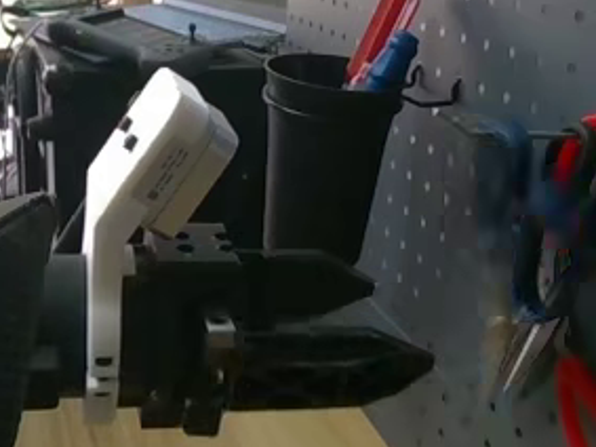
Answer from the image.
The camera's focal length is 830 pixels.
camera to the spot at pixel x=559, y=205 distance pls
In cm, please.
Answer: Depth: 35.5 cm.
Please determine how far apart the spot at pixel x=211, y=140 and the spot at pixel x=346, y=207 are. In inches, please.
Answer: 9.3 in or so.
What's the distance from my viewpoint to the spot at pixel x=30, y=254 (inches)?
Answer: 3.8 in from the camera.
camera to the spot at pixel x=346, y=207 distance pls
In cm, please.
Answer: The depth is 48.0 cm.
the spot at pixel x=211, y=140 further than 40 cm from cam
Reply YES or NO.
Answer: NO
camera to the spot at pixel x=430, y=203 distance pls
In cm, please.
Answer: That's 49.8 cm.
